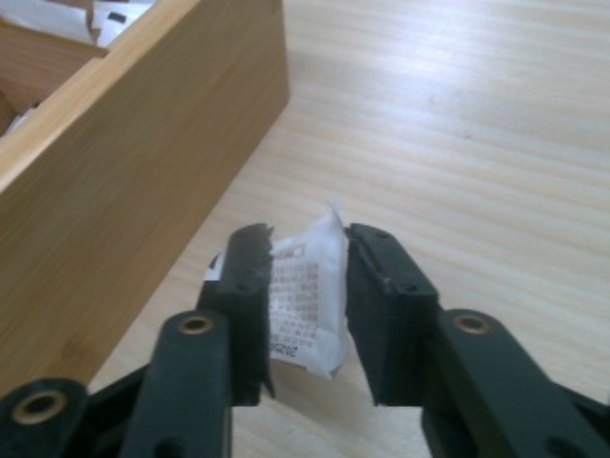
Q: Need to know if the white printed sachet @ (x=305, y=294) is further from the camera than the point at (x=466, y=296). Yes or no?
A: no
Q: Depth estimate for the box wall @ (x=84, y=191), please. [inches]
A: 4.0 inches
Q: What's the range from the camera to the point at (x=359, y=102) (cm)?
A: 20.0 centimeters
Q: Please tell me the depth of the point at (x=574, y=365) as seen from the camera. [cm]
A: 13.4 centimeters
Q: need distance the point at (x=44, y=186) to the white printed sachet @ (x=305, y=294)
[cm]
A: 6.5 centimeters
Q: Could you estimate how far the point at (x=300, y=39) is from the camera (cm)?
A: 23.0 centimeters
